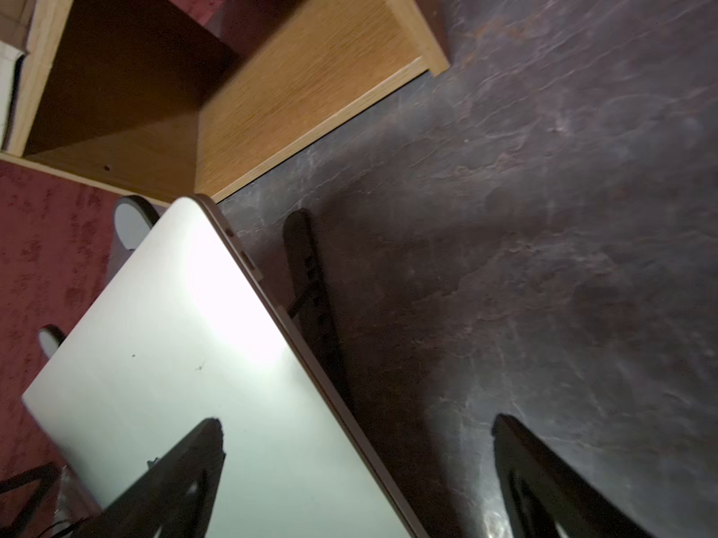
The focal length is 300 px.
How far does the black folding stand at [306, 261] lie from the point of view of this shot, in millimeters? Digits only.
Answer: 252
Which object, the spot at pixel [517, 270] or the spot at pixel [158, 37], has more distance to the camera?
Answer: spot at pixel [158, 37]
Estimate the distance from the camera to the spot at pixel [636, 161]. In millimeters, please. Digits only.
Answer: 139
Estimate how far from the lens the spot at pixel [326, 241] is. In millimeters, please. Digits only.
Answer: 250
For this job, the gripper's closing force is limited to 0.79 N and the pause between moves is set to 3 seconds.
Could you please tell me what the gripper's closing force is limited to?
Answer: The gripper's closing force is limited to 0.79 N.
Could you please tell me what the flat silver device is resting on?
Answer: A black stand.
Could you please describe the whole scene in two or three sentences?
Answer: A flat silver device that looks like a closed laptop rests at an angle on a black stand, over a dark grey surface with a marbled pattern. An open wooden shelf unit stands at the top left, with a reddish patterned surface behind it. Two dark gripper fingers reach in from the bottom edge.
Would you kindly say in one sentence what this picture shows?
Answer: The picture shows a silver, laptop-like device on a black stand beside a wooden shelf unit, with dark gripper fingers at the bottom.
